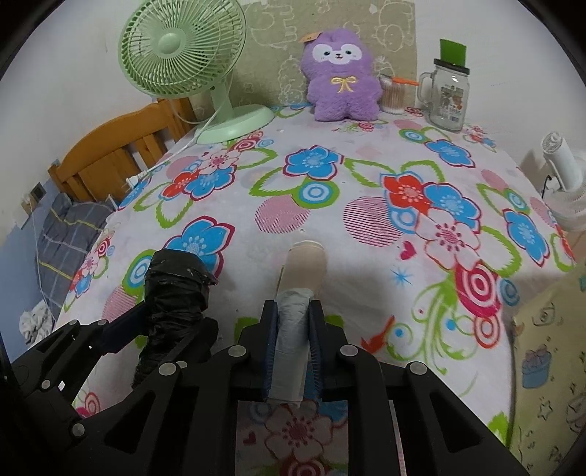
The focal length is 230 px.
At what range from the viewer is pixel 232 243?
20.5 cm

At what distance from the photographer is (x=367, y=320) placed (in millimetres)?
143

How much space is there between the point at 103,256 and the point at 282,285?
269 millimetres

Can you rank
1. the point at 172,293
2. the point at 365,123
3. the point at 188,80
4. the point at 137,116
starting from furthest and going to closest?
1. the point at 137,116
2. the point at 365,123
3. the point at 188,80
4. the point at 172,293

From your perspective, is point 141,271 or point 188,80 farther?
point 188,80

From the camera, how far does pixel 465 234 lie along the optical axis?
6.68 inches

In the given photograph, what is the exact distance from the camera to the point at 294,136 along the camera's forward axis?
331mm

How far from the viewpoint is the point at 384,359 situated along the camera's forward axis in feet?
0.407

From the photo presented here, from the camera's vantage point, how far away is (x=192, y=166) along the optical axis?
326 mm

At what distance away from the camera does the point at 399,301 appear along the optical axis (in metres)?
0.147

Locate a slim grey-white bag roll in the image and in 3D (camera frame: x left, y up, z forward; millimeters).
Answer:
[293,340], at (-1, -47, 113)

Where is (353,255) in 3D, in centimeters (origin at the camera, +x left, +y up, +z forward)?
(-5.0, -0.3, 17.7)

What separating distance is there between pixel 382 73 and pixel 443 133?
0.675 feet

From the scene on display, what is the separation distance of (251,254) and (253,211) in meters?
0.056

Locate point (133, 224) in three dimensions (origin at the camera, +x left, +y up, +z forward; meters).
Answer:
(0.219, 0.037, 0.257)

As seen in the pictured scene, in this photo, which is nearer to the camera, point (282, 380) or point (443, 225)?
point (282, 380)

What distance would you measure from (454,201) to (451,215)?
0.027m

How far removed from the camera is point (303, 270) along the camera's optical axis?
0.135 metres
